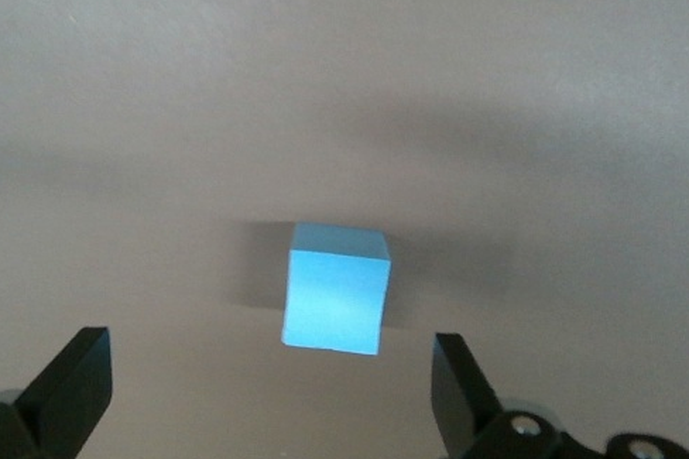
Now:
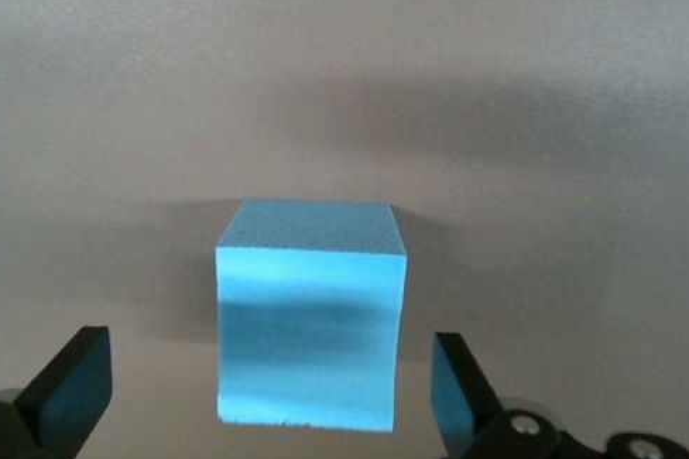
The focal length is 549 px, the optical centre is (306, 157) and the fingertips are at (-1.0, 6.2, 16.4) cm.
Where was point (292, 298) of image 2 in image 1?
[327, 282]
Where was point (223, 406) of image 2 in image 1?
[285, 337]
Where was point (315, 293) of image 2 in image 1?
[338, 279]
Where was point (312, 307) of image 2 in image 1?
[338, 285]
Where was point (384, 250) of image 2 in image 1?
[377, 258]
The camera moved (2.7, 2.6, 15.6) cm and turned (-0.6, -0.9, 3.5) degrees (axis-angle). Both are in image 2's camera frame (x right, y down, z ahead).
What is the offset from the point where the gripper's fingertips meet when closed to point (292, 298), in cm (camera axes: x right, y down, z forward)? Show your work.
Match in image 1: (327, 282)
Lens distortion: small
Corrected for the turn = (327, 282) rotated by (0.6, 0.9, -3.5) degrees = (343, 274)
Disparity in x = 343 - 292 = 51 px
Pixels from centre = 343 - 306 = 37 px
Depth = (focal length · move right - pixels from centre · move ahead) / disparity = (549 · 2.7 - 37 · 15.6) / 51 = (1482.3 - 577.2) / 51 = 905.1 / 51 = 17.7 cm
Right of the camera = (x - centre x) · depth / focal length = (292 - 306) · 17.7 / 549 = -0.5 cm
Down from the camera = (y - centre y) · depth / focal length = (298 - 157) · 17.7 / 549 = 4.5 cm
From the fingertips = (right, down, depth) - fingertips = (-0.5, 4.5, 17.7) - (-1.0, 6.2, 16.4) = (0.5, -1.7, 1.3) cm
Would closing now pinch that exact spot? maybe
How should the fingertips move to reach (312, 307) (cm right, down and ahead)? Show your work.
Match in image 1: (338, 285)
Lens distortion: too large to triangulate
Depth by eye ≈ 16.8 cm
Right of the camera = (x - centre x) · depth / focal length = (312 - 306) · 16.8 / 549 = 0.2 cm
Down from the camera = (y - centre y) · depth / focal length = (307 - 157) · 16.8 / 549 = 4.6 cm
From the fingertips = (right, down, depth) - fingertips = (0.2, 4.6, 16.8) - (-1.0, 6.2, 16.4) = (1.2, -1.6, 0.4) cm
Would closing now pinch that exact spot? maybe
